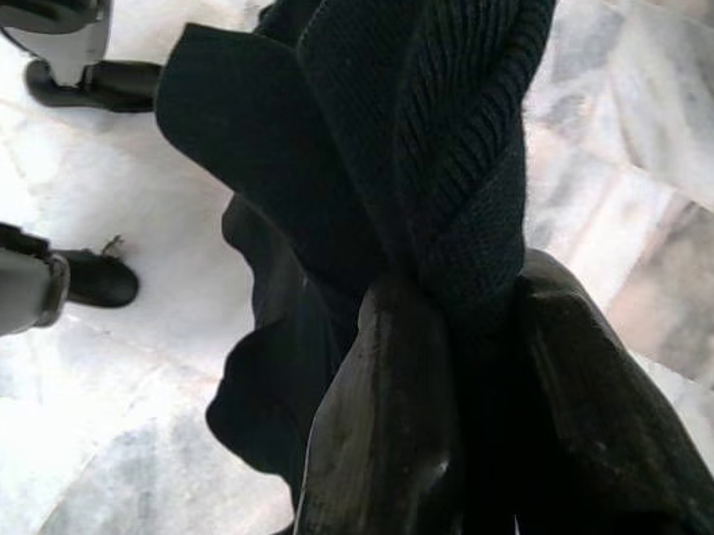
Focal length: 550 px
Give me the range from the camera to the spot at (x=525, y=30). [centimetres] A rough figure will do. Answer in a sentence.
The z-distance from the camera to the spot at (x=525, y=30) is 6 cm.

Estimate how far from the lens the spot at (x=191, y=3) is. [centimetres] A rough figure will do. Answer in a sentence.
Measured from the camera, the spot at (x=191, y=3) is 79 cm away.

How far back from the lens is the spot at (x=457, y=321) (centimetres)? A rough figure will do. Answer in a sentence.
The spot at (x=457, y=321) sits 7 cm from the camera.

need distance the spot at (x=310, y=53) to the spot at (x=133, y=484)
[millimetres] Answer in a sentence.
In the real scene, the spot at (x=310, y=53) and the spot at (x=133, y=484) are separated by 815 mm, point to point.

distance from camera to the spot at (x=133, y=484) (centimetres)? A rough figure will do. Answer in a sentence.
The distance from the camera to the spot at (x=133, y=484) is 76 cm.

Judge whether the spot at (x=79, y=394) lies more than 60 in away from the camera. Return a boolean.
False

